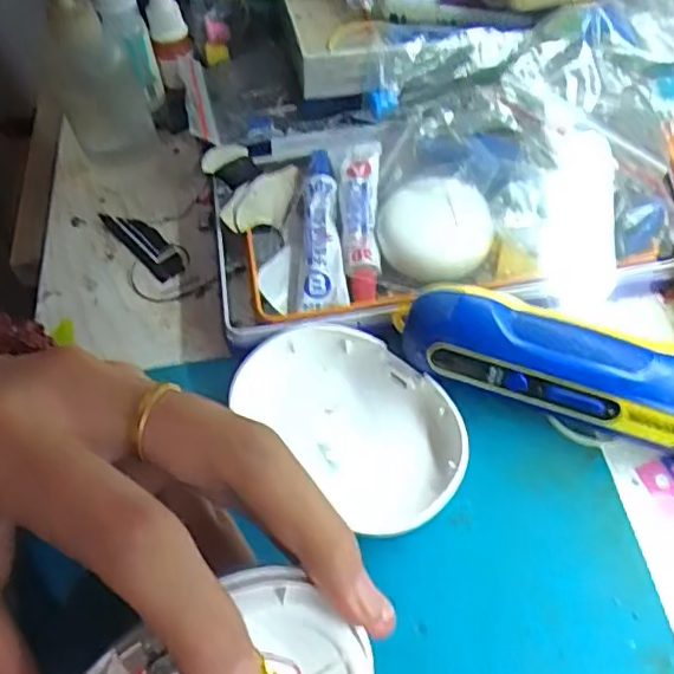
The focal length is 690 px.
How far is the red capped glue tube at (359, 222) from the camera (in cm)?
29.6
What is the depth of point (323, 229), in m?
0.287
